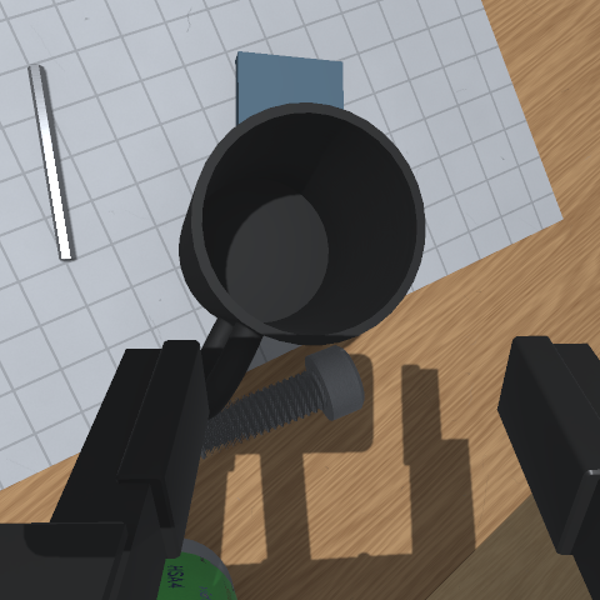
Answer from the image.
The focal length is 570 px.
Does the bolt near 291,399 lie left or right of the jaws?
left
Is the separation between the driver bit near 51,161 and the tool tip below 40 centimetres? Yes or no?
yes
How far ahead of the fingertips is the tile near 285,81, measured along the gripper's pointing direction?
around 17.0 centimetres
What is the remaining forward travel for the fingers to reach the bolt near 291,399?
around 8.7 centimetres
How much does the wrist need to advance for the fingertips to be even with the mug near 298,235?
around 14.0 centimetres
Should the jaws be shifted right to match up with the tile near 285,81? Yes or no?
no
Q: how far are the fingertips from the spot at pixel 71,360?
around 15.9 centimetres
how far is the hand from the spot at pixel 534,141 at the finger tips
around 23.0 centimetres
